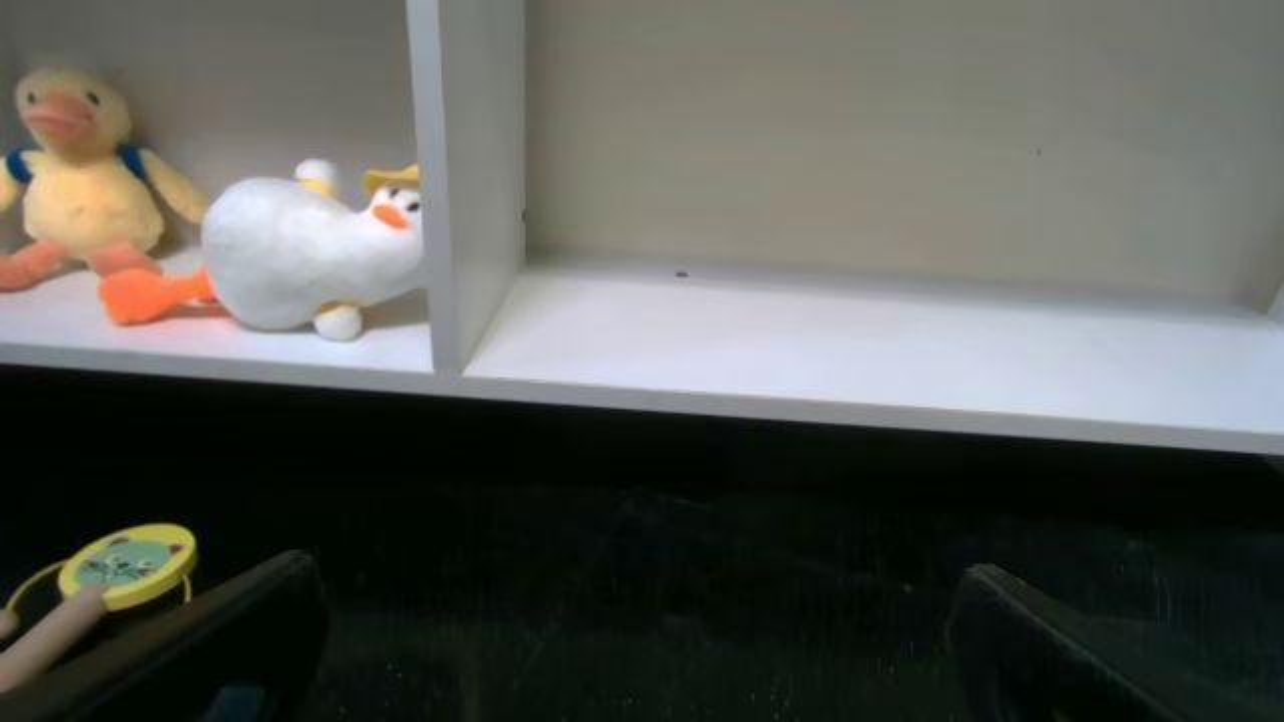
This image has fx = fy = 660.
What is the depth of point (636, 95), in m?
0.431
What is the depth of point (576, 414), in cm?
43.9
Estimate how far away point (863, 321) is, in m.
0.402
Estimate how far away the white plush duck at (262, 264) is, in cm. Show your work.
Physical size ≈ 7.3 cm
Opposite edges: (258, 327), (268, 179)
Size in the image = √((268 - 258)² + (327 - 179)²) = 148 px
Depth = focal length × physical size / size in the image = 660 × 7.3 / 148 = 32.6 cm
